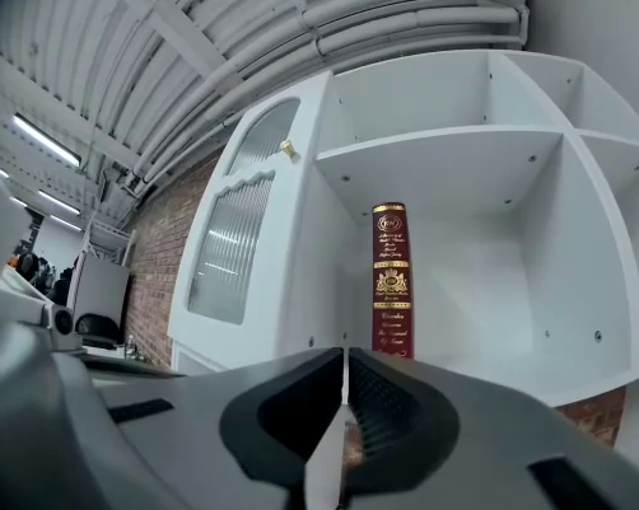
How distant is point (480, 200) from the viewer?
295mm

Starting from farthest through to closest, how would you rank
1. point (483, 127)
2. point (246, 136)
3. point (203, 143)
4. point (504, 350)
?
point (203, 143) → point (246, 136) → point (504, 350) → point (483, 127)

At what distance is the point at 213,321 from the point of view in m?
0.27

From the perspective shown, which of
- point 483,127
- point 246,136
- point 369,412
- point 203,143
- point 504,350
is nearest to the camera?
point 369,412

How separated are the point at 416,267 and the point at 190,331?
1.491 feet

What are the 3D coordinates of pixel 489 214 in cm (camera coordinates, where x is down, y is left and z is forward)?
(-9.5, -37.6, 32.7)

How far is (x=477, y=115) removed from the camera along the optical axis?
1.179 ft

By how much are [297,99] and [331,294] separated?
45.1 centimetres

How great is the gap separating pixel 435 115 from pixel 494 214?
1.080ft

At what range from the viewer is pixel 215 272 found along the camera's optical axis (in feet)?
1.03

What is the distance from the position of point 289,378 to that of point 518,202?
1.607ft

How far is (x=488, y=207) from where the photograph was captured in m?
0.31

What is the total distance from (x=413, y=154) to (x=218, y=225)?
36.2 centimetres

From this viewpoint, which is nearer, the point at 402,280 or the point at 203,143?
the point at 402,280

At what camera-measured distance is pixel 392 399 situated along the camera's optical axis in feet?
0.20

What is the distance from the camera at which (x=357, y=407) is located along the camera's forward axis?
0.09 meters

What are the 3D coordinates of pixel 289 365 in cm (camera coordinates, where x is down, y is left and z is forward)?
(5.2, 1.5, 8.5)

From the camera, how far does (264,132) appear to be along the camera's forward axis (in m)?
0.41

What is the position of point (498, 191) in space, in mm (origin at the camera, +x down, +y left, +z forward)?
(-124, -330, 259)

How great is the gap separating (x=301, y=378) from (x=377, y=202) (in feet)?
1.19

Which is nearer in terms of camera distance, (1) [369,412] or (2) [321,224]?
(1) [369,412]

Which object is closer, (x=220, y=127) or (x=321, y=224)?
(x=321, y=224)

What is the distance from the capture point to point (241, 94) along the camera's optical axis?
977 millimetres
